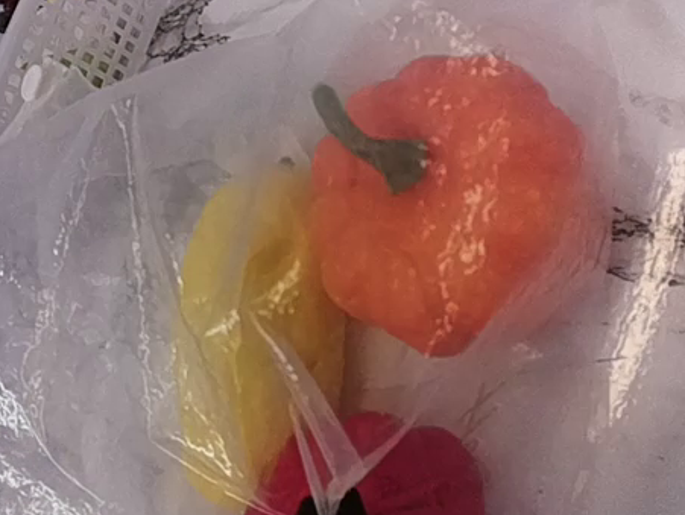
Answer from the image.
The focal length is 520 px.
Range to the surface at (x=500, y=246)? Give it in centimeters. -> Approximately 11.3 cm.
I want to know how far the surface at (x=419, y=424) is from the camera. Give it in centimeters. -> 14.5 cm, roughly.
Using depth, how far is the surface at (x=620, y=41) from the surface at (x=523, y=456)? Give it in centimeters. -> Around 13.3 cm, point to point.
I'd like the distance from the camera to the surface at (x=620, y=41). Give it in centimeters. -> It's roughly 14.5 cm from the lens.
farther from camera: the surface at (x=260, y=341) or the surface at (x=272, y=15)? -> I think the surface at (x=272, y=15).
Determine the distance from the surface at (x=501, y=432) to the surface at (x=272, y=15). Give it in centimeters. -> The distance is about 22.4 cm.
